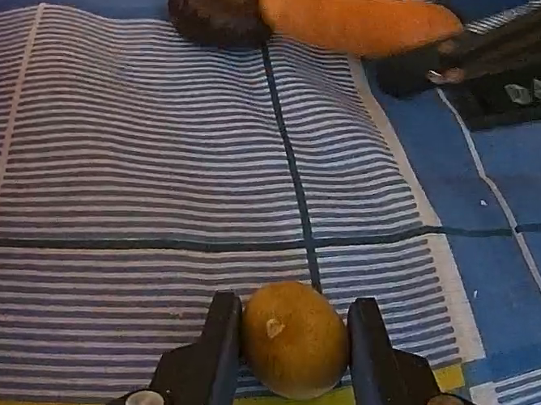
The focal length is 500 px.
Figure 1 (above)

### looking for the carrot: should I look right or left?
right

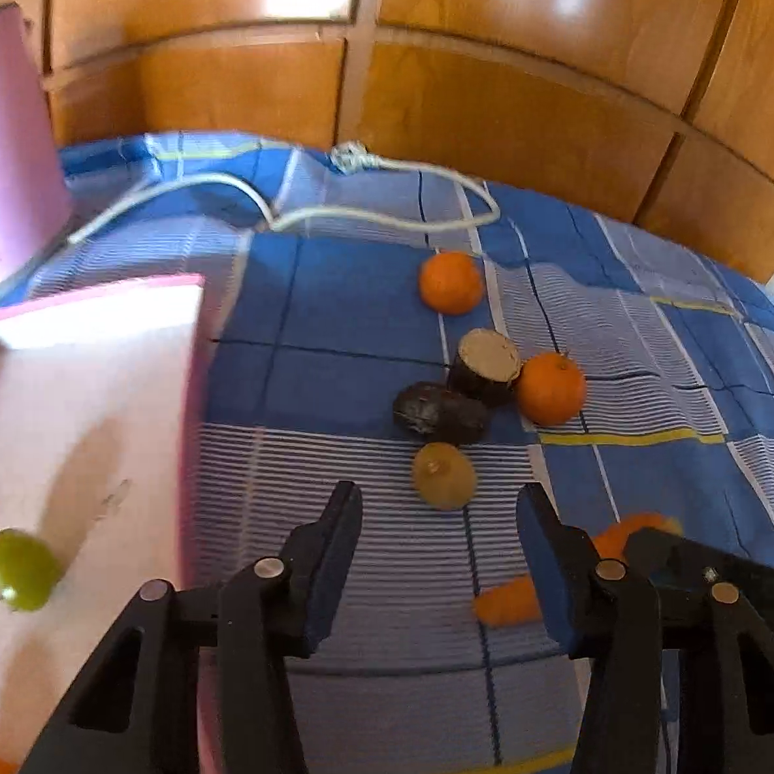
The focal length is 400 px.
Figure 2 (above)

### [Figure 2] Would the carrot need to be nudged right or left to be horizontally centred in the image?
left

